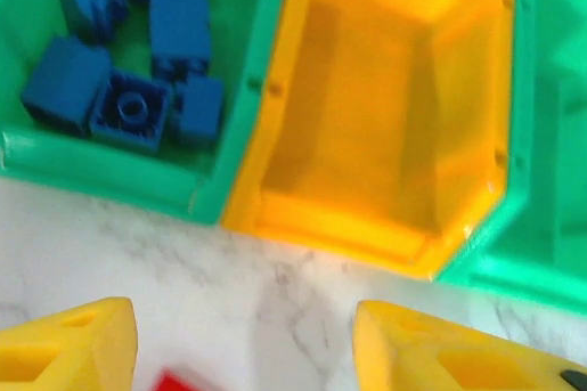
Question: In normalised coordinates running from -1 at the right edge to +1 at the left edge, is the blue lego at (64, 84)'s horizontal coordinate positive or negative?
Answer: Positive.

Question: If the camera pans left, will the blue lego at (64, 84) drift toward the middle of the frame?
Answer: Yes.

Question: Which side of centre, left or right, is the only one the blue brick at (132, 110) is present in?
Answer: Left.

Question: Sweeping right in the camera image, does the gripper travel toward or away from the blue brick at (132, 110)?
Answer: Away from.

